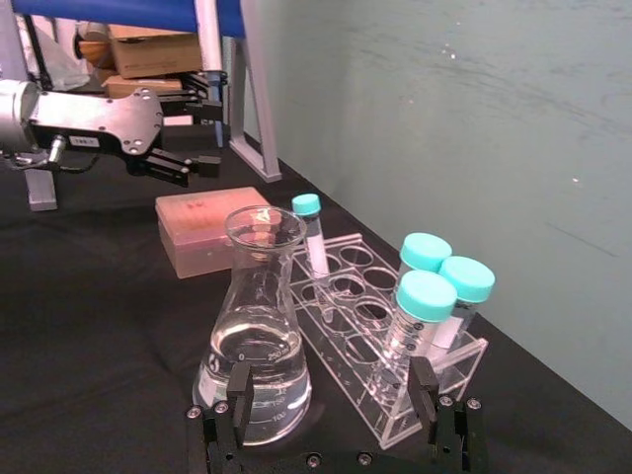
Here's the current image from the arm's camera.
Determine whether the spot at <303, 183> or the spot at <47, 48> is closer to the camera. The spot at <303, 183>.
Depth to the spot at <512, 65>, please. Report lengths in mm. Approx. 684 millimetres.
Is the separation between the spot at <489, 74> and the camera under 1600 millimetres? Yes.
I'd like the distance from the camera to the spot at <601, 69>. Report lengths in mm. Approx. 574 millimetres.
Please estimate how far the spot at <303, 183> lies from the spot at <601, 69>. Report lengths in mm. Approx. 478 millimetres.
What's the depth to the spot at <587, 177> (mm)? Approx. 620 millimetres.
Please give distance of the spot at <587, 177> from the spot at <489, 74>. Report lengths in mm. Approx. 259 millimetres.
